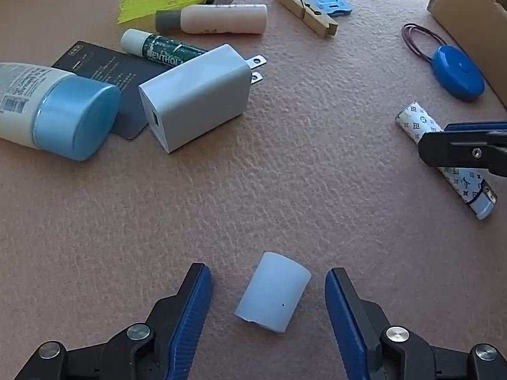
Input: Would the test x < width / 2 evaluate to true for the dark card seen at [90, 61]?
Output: yes
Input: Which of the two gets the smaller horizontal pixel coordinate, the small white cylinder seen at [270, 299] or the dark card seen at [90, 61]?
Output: the dark card
